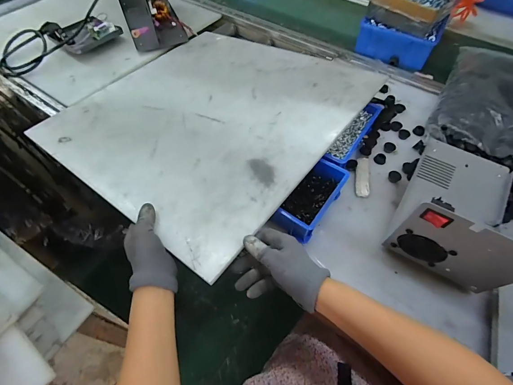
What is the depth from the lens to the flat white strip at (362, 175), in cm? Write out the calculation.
Edge pixels: (361, 157), (362, 197)
Real size across the view ≈ 8.4 cm
Size in the image = √((362 - 361)² + (197 - 157)²) = 40 px
Focal length ≈ 280 px
Depth = focal length · real size / size in the image = 280 · 8.4 / 40 = 58.8 cm
